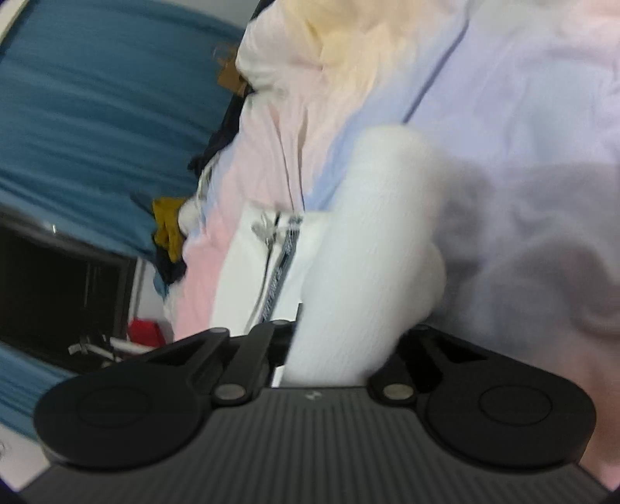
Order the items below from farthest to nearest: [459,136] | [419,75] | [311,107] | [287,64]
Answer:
[287,64], [311,107], [419,75], [459,136]

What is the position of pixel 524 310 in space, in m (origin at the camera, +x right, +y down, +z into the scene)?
(0.083, 0.027, 0.089)

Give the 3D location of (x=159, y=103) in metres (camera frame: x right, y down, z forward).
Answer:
(-0.870, -0.775, 1.290)

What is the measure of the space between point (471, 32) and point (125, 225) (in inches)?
61.31

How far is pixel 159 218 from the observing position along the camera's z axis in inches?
46.07

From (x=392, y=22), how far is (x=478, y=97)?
5.01 inches

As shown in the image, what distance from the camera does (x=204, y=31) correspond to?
1.34 m

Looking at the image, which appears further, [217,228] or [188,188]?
[188,188]

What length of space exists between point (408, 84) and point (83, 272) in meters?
1.96

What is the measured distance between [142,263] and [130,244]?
221 mm

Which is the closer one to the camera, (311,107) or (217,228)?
(311,107)

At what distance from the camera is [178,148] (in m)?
1.40

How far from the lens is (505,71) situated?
4.19 inches

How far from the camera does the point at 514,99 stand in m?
0.10

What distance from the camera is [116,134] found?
1209mm

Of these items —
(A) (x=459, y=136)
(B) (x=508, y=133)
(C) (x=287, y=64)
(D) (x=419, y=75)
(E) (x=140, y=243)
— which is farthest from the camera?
(E) (x=140, y=243)

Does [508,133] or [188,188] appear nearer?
[508,133]

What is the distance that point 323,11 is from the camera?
240mm

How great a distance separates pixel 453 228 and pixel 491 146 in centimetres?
4.7

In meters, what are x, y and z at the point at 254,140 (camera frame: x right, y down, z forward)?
(-0.083, -0.139, 0.369)

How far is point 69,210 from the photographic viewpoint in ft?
3.56

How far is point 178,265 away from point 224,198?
2.824ft

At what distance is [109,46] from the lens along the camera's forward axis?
41.70 inches
